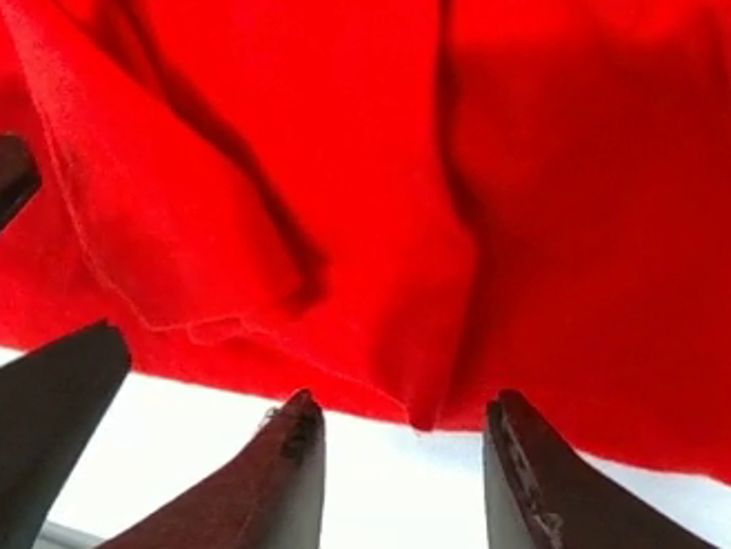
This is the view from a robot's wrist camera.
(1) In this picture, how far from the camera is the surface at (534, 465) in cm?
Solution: Roughly 11 centimetres.
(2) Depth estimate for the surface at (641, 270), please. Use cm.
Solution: Roughly 13 centimetres.
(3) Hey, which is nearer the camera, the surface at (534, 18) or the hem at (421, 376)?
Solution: The surface at (534, 18).
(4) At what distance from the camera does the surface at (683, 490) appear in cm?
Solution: Roughly 16 centimetres.
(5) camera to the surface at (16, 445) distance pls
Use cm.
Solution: Roughly 18 centimetres.
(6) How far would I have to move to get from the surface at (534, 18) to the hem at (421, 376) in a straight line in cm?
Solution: Roughly 7 centimetres.
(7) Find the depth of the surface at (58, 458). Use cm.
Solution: Roughly 18 centimetres.
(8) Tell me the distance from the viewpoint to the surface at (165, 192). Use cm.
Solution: Roughly 16 centimetres.
